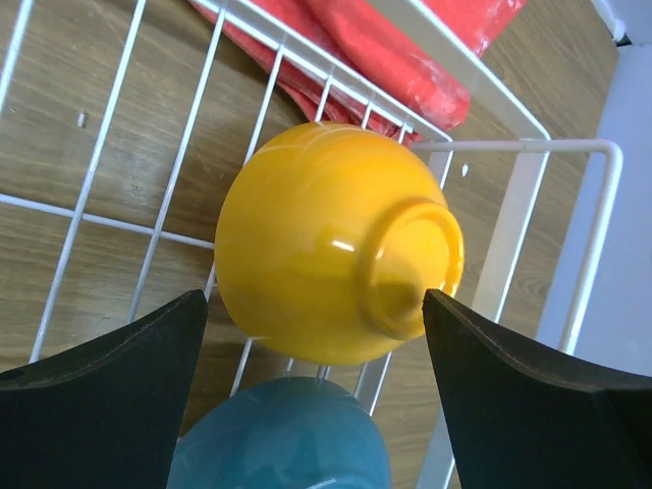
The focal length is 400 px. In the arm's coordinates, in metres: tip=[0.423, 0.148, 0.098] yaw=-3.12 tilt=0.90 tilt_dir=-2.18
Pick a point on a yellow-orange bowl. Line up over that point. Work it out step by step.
Yellow-orange bowl: pixel (326, 245)
Spot straight below the gripper: (312, 299)
Offset right in the image ~ -0.003 m
Offset up in the image ~ 0.022 m
Image right, in the arm's axes = (cos(yaw), sin(yaw)) = (cos(-3.12), sin(-3.12)) = (-1.000, -0.022)
Image up, in the arm's axes = (-sin(yaw), cos(yaw)) = (0.022, -1.000)
Move = offset right * image right + offset up * image up = -0.003 * (-1.000, -0.022) + 0.022 * (0.022, -1.000) = (0.003, -0.022) m
Goal = tip + move = (0.423, 0.148) + (0.003, -0.022) = (0.426, 0.126) m
Length of the move = sqrt(0.003**2 + (-0.022)**2) = 0.022 m
Lined up before the move (within 0.02 m)? 0.022 >= 0.02, so no
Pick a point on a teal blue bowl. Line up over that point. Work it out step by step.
Teal blue bowl: pixel (280, 438)
Spot straight below the gripper: (312, 299)
Offset right in the image ~ -0.012 m
Offset up in the image ~ -0.057 m
Image right, in the arm's axes = (cos(yaw), sin(yaw)) = (cos(-3.12), sin(-3.12)) = (-1.000, -0.022)
Image up, in the arm's axes = (-sin(yaw), cos(yaw)) = (0.022, -1.000)
Move = offset right * image right + offset up * image up = -0.012 * (-1.000, -0.022) + (-0.057) * (0.022, -1.000) = (0.011, 0.057) m
Goal = tip + move = (0.423, 0.148) + (0.011, 0.057) = (0.434, 0.205) m
Length of the move = sqrt(0.011**2 + 0.057**2) = 0.058 m
Lined up before the move (within 0.02 m)? 0.058 >= 0.02, so no
